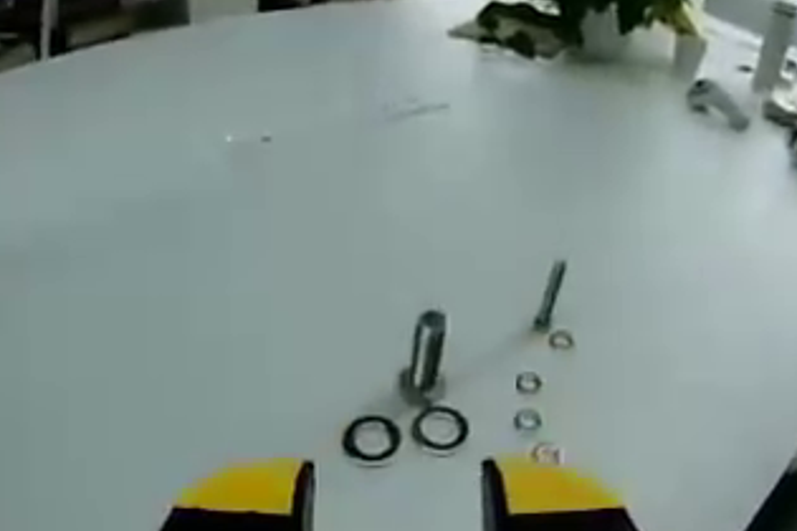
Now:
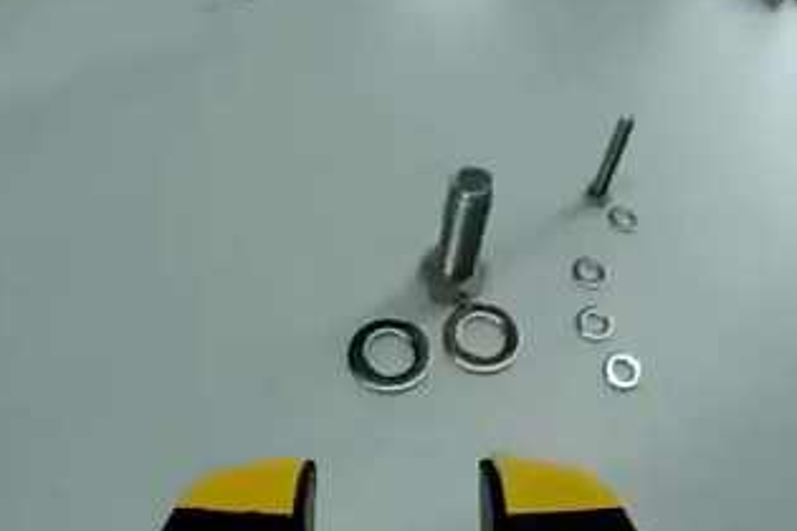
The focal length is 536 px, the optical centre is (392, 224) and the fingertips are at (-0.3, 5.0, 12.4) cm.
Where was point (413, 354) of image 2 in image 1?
[390, 440]
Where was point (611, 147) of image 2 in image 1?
[549, 286]
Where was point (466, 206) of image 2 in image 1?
[428, 337]
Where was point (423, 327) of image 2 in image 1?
[398, 422]
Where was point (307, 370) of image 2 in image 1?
[306, 447]
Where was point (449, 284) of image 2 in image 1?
[417, 391]
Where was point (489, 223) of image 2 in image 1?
[444, 351]
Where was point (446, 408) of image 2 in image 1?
[414, 479]
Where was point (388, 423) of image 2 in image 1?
[371, 491]
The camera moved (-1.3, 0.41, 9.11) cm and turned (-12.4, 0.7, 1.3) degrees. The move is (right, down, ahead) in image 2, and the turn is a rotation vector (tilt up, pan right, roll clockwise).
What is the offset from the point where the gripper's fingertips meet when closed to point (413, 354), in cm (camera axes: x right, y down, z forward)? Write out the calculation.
Same point in image 1: (390, 440)
Lens distortion: too large to triangulate
Depth by eye ≈ 23.3 cm
Right of the camera = (x − centre x) × depth ÷ focal length = (413 − 392) × 23.3 ÷ 536 = 0.9 cm
Down from the camera = (y − centre y) × depth ÷ focal length = (354 − 224) × 23.3 ÷ 536 = 5.7 cm
Offset = (right, down, depth) − fingertips = (0.9, 5.7, 23.3) − (-0.3, 5.0, 12.4) = (1.2, 0.7, 10.9) cm
Would the fingertips close on that exact spot? no
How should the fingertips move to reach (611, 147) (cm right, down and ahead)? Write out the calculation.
Same point in image 1: (549, 286)
Lens distortion: too large to triangulate
Depth by eye ≈ 27.6 cm
Right of the camera ≈ 12.0 cm
Down from the camera ≈ -4.2 cm
Offset = (right, down, depth) − fingertips = (12.0, -4.2, 27.6) − (-0.3, 5.0, 12.4) = (12.3, -9.2, 15.2) cm
Would the fingertips close on that exact spot? no
